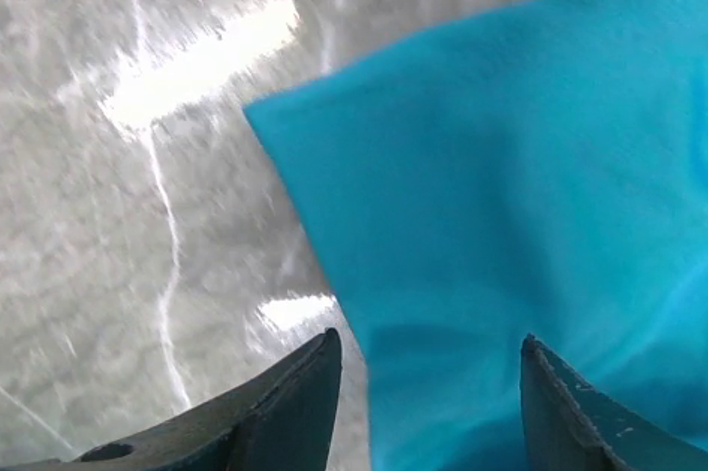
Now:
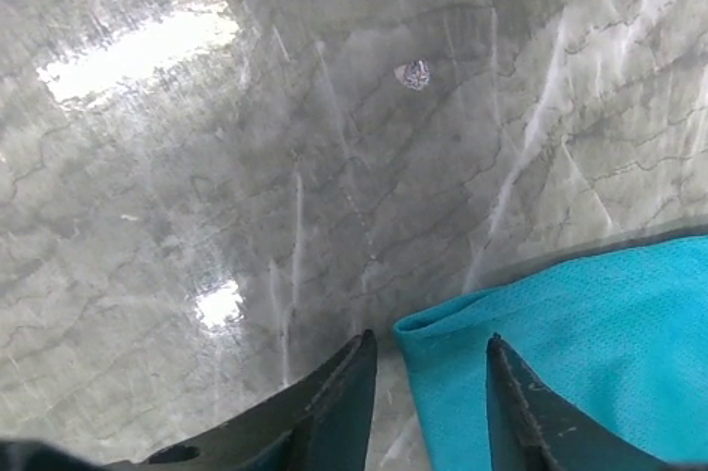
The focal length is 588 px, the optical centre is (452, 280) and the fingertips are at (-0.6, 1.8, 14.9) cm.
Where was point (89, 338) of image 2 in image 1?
out of view
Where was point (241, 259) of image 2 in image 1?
[87, 46]
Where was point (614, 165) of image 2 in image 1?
out of view
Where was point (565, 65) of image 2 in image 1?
out of view
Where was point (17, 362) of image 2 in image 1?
out of view
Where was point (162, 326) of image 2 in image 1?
[25, 125]
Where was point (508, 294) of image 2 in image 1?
[375, 85]
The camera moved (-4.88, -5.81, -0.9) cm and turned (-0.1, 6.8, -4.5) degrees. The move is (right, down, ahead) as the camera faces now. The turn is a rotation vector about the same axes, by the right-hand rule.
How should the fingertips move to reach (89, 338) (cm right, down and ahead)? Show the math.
Same point in image 1: out of view, so can't triangulate
Depth by eye ≈ 13.5 cm
Right of the camera ≈ -8.5 cm
Down from the camera ≈ 1.4 cm
From the fingertips = (right, down, depth) - fingertips = (-8.5, 1.4, 13.5) - (-0.6, 1.8, 14.9) = (-7.9, -0.4, -1.4) cm
Would closing now pinch that exact spot? no
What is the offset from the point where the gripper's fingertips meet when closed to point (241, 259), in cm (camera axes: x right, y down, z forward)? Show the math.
Same point in image 1: (87, 46)
Lens distortion: small
With the camera's turn undone = (87, 46) rotated by (0.1, -6.8, 4.5) degrees = (4, -8)
Shift in y = -8 - 259 = -267 px
Pixels from centre = -8 - 280 = -288 px
Depth = (focal length × move down - pixels from centre × move ahead) / shift = (588 × (-5.81) - (-288) × (-0.9)) / (-267) = (-3416.28 - 259.2) / (-267) = -3675.48 / (-267) = 13.8 cm
Right of the camera = (x - centre x) × depth / focal length = (241 - 452) × 13.8 / 588 = -5.0 cm
Down from the camera = (y - centre y) × depth / focal length = (259 - 280) × 13.8 / 588 = -0.5 cm
From the fingertips = (right, down, depth) - fingertips = (-5.0, -0.5, 13.8) - (-0.6, 1.8, 14.9) = (-4.4, -2.3, -1.1) cm
Would closing now pinch that exact spot? no
